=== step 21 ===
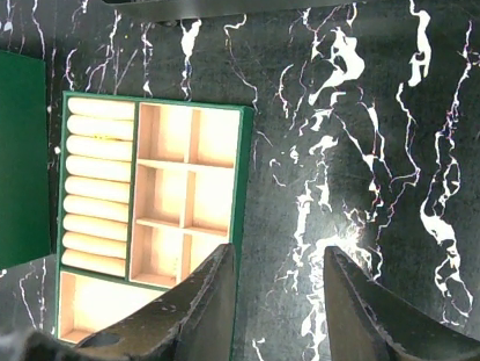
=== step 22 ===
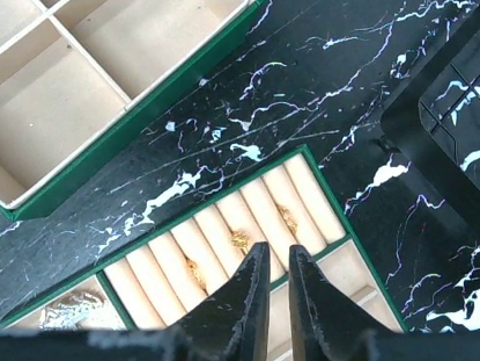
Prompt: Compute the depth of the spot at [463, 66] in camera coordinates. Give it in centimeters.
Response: 33.1 cm

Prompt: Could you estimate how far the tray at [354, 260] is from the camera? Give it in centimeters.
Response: 30.4 cm

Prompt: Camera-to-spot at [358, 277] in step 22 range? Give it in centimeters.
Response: 30.7 cm

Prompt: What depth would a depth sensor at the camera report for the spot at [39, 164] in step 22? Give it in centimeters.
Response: 28.5 cm

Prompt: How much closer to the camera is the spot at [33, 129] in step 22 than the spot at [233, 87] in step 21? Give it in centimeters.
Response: 7.5 cm

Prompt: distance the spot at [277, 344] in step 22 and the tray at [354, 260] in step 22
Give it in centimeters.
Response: 7.7 cm

